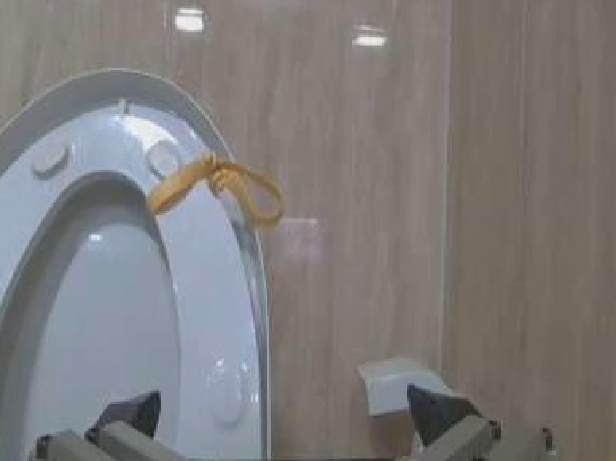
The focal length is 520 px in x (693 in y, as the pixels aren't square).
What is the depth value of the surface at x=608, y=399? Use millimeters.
370 mm
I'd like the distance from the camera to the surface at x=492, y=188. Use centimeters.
58.6 cm
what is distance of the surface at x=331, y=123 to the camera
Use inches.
27.9 in
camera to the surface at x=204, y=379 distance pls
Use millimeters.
487 mm
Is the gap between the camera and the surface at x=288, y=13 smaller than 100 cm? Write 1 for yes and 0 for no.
1
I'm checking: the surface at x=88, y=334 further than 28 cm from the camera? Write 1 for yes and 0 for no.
1
